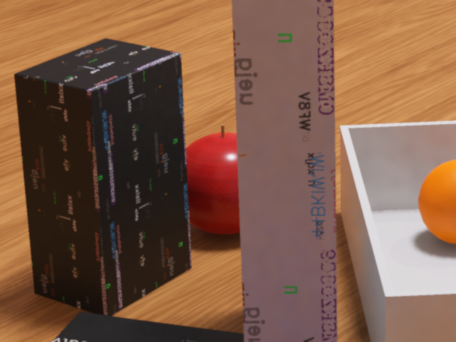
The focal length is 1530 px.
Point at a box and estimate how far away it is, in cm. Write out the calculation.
Position in the image: (105, 174)
Opposite edges: (96, 41), (110, 315)
Span in the image = √((110 - 96)² + (315 - 41)²) = 274 px
Physical span ≈ 19.9 cm
Distance from the camera = focal length × physical span / span in the image = 1530 × 19.9 / 274 = 111.1 cm
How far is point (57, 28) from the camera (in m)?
1.753
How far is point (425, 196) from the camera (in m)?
1.147
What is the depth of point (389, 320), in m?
0.937
